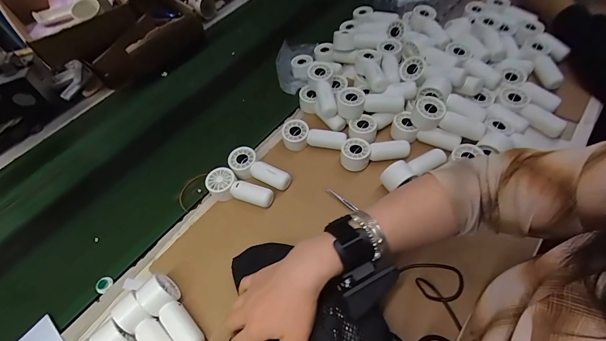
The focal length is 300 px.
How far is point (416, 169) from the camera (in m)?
0.45
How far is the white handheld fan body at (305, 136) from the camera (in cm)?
52.9
